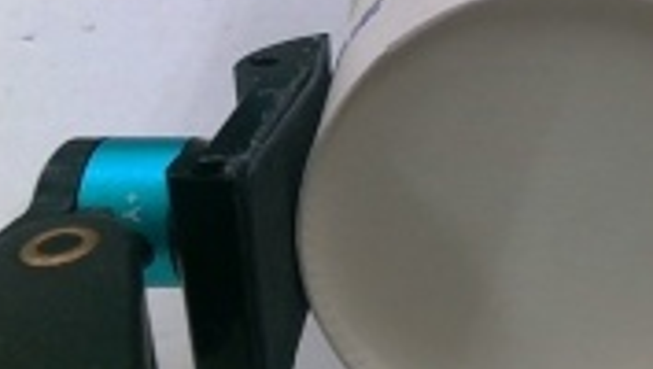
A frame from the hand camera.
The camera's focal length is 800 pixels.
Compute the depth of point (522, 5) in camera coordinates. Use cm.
7.2 cm
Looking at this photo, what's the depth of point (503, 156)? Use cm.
7.8 cm
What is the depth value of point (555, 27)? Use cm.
7.2 cm
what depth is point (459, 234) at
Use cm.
8.1 cm
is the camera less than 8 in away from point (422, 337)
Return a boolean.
true
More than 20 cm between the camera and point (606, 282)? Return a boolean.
false
